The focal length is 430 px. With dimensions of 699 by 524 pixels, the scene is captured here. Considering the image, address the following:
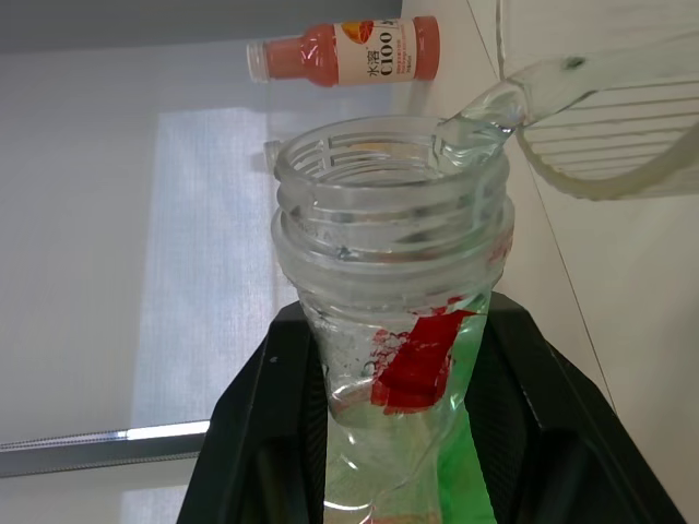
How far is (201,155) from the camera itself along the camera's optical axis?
36.14 inches

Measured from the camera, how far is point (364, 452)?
8.6cm

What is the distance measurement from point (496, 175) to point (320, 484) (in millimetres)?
54

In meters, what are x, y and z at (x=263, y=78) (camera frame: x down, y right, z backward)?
(-0.200, -0.093, -0.477)

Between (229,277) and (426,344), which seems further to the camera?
(229,277)

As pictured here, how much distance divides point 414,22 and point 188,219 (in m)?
0.59

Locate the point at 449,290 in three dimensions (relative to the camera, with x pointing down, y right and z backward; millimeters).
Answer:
(5, 15, -64)

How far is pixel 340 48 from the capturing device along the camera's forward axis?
0.45m

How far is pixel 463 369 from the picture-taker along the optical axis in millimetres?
70

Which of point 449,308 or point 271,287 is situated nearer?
point 449,308

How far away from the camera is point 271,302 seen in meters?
0.79

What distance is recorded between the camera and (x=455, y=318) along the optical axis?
6.5 centimetres

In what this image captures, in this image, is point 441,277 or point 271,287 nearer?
point 441,277

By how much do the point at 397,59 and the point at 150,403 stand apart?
2.170 feet

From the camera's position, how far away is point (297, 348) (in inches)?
2.62

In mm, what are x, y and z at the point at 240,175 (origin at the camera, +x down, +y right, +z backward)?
(-173, -223, -897)

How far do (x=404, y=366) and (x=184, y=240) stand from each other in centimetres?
84.4

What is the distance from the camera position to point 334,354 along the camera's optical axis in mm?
69

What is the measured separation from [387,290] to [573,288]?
0.683 feet

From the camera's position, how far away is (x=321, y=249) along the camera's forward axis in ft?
0.20

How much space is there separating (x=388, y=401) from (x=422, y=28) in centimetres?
45.4
